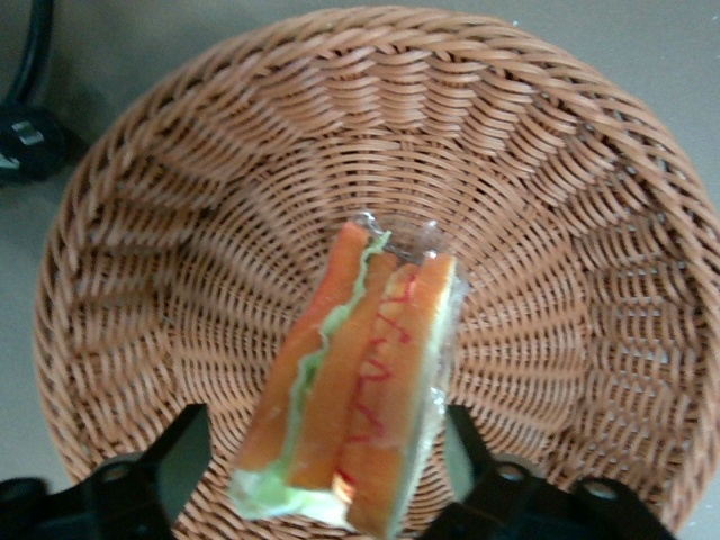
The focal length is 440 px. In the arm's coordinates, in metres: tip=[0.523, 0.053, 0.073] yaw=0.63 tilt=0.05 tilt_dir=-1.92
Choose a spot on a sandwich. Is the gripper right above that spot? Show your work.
Sandwich: at (354, 434)
Where the gripper would land: (330, 415)
Error right in the picture ≈ 0.012 m
Error up in the picture ≈ 0.020 m, ignoring height (the point only appears below the landing spot because of the viewpoint)
Picture right, in the arm's axes = (cos(yaw), sin(yaw)) = (cos(0.63), sin(0.63)) = (0.808, 0.589)
Picture up, in the arm's axes = (-sin(yaw), cos(yaw)) = (-0.589, 0.808)
Move = error right * picture right + error up * picture up = 0.012 * (0.808, 0.589) + 0.020 * (-0.589, 0.808) = (-0.002, 0.023) m
New position = tip + move = (0.523, 0.053) + (-0.002, 0.023) = (0.521, 0.076) m
Distance to move = sqrt((-0.002)^2 + 0.023^2) = 0.023 m
Lined up (within 0.02 m)? 0.023 >= 0.02, so no
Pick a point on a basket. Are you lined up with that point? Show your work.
Basket: at (146, 282)
Where the gripper would land: (330, 415)
Error right in the picture ≈ -0.094 m
Error up in the picture ≈ 0.040 m
Picture right, in the arm's axes = (cos(yaw), sin(yaw)) = (cos(0.63), sin(0.63)) = (0.808, 0.589)
Picture up, in the arm's axes = (-sin(yaw), cos(yaw)) = (-0.589, 0.808)
Move = error right * picture right + error up * picture up = -0.094 * (0.808, 0.589) + 0.040 * (-0.589, 0.808) = (-0.100, -0.023) m
New position = tip + move = (0.523, 0.053) + (-0.100, -0.023) = (0.423, 0.030) m
Distance to move = sqrt((-0.100)^2 + (-0.023)^2) = 0.103 m
Lined up (within 0.02 m)? 0.103 >= 0.02, so no
